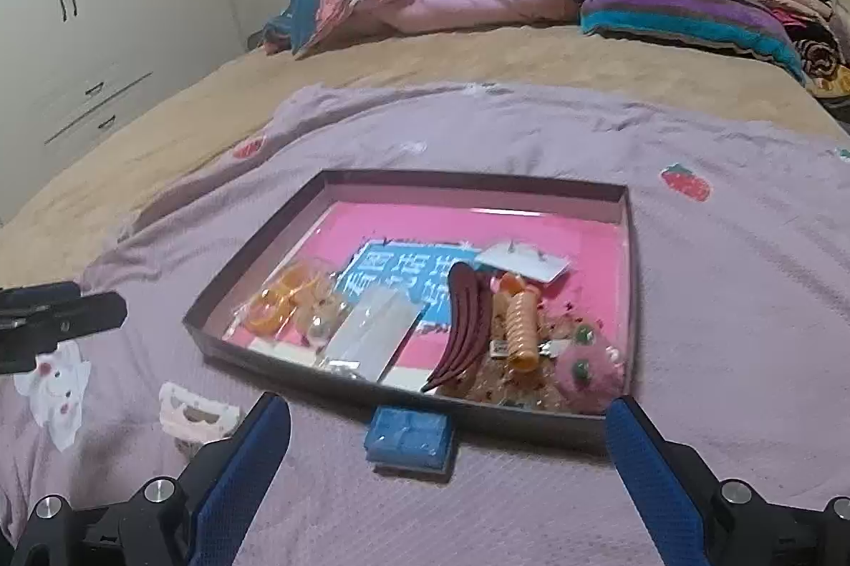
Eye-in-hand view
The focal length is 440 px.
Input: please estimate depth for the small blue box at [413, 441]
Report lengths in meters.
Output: 0.214
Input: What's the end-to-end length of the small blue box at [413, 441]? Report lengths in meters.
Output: 0.045
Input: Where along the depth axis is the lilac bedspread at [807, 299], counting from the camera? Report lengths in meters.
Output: 0.260
